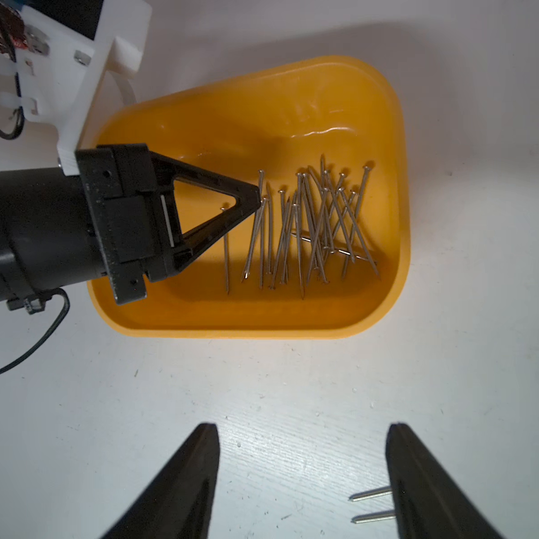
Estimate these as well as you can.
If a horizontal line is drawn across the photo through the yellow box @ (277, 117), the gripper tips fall below it.
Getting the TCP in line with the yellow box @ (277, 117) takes 2 cm to the left and 8 cm up.
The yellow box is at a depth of 24 cm.
